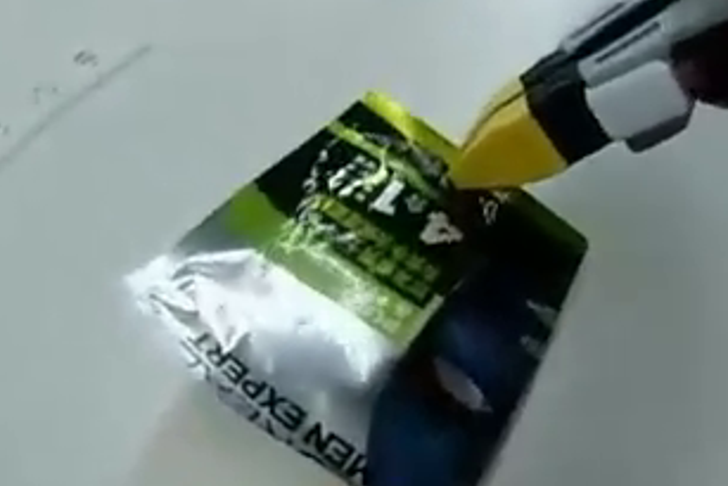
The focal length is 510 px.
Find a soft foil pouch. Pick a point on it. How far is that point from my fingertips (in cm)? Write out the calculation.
Where the fingertips would meet: pixel (345, 481), depth ≈ 12.4 cm
Soft foil pouch: pixel (368, 307), depth ≈ 15.6 cm
Ahead = object depth − fingertip depth = 15.6 − 12.4 = 3.2 cm
Right of the fingertips ≈ 0.7 cm
Down from the fingertips ≈ -4.4 cm
Distance = √(ahead² + right² + down²) = √(3.2² + 0.7² + (-4.4)²) = 5.5 cm
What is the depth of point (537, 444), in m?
0.17
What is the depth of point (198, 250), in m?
0.15
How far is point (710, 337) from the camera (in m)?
0.20
